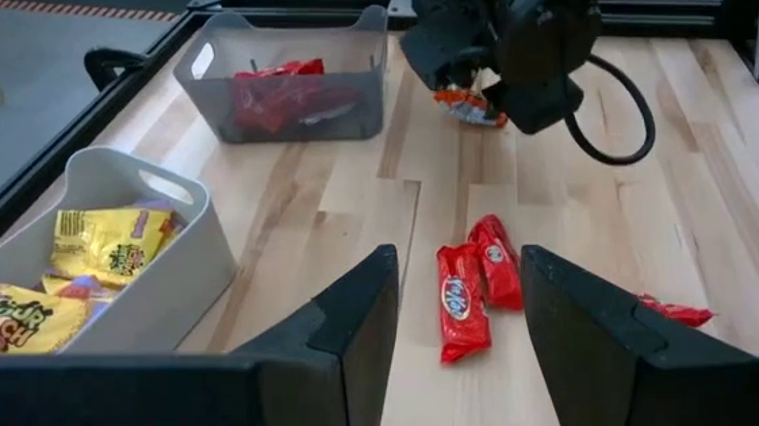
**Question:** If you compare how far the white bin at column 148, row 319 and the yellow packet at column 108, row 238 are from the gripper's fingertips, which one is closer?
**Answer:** white bin

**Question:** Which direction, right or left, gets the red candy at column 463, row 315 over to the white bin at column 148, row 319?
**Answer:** left

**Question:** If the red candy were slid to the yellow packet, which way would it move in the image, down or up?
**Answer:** up

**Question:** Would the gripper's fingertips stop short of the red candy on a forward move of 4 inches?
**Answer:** Yes

